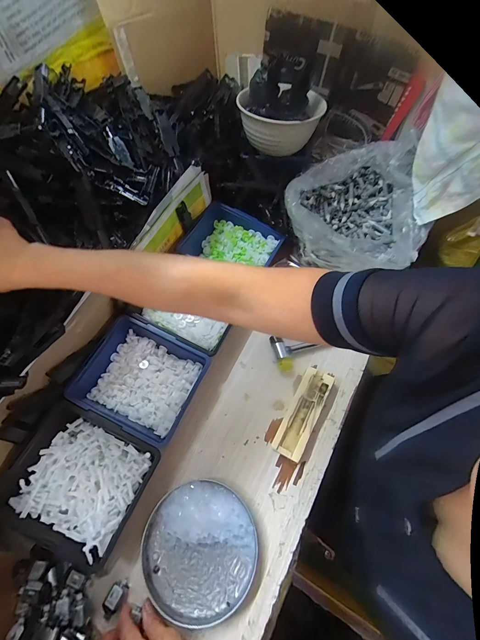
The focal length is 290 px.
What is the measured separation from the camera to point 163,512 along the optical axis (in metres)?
0.391

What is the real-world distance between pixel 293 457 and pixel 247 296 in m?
0.264

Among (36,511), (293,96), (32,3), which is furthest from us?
(293,96)

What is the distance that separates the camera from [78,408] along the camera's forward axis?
0.396 meters

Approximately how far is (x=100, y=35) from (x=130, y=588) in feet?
2.848

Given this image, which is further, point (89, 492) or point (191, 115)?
point (191, 115)

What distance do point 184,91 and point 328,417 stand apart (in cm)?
70.4

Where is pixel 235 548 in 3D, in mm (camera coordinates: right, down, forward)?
(-6, 297, 370)

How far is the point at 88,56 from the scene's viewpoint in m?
0.514

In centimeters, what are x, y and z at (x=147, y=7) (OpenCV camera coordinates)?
(-16.0, -54.2, 49.5)

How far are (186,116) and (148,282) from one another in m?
0.464

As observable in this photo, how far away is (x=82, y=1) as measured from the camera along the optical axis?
468mm

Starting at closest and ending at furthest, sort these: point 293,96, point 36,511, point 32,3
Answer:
point 36,511 → point 32,3 → point 293,96

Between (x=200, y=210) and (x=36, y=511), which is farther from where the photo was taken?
(x=200, y=210)

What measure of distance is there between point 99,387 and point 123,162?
0.359 metres

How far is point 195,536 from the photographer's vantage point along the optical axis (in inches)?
14.62

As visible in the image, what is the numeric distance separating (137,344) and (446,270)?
0.416m

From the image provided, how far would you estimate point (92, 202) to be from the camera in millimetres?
397

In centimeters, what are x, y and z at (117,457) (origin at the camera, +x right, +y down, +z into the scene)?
(-17.1, 19.2, 39.9)

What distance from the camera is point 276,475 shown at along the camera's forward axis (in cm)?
41.1

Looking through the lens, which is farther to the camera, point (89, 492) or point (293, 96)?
point (293, 96)

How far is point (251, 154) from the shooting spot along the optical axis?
57.3 cm

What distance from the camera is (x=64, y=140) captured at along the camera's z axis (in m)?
0.417
